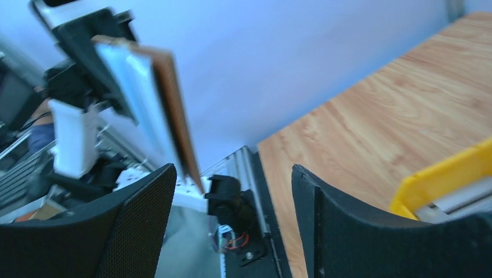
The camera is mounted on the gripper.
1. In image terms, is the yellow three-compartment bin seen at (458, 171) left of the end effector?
No.
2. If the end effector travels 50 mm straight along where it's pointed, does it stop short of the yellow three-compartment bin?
Yes.
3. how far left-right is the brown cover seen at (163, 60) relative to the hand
That's 41 mm left.
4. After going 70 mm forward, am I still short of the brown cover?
No.
